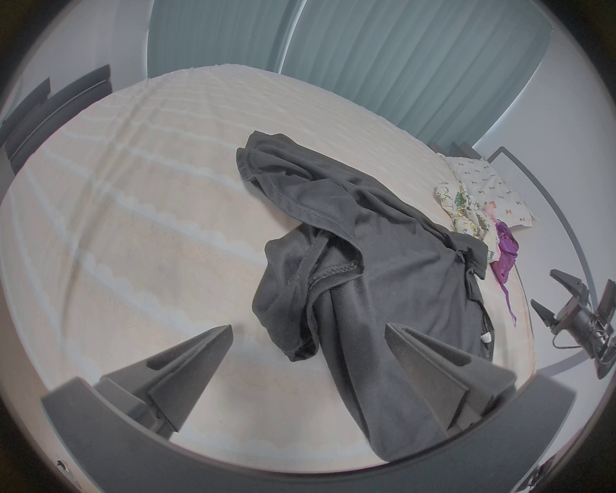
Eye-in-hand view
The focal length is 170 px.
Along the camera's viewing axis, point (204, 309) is one hundred twelve millimetres out.
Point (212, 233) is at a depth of one hundred forty-five millimetres.
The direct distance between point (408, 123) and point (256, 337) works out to one thousand seven hundred twenty-five millimetres.
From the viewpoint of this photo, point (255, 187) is one hundred eighty-nine millimetres away.
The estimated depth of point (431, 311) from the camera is one hundred eighty-three millimetres.
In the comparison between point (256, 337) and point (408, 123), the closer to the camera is point (256, 337).
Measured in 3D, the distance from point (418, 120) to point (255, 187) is one thousand six hundred forty-one millimetres.
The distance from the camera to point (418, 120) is one thousand thirty-three millimetres.
